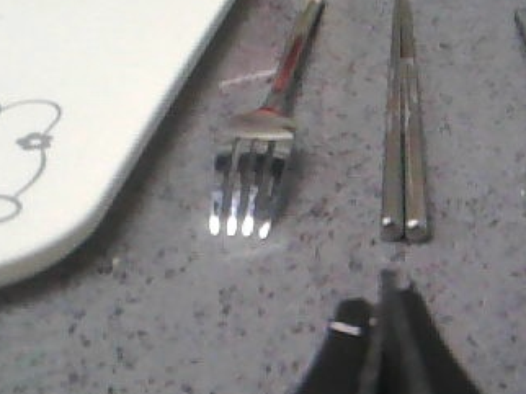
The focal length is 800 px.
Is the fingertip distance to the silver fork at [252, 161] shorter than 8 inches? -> yes
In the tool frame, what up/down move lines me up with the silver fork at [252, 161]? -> 1 inch down
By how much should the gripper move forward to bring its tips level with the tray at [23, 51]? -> 9 inches
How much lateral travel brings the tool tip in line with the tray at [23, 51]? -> 6 inches to the left
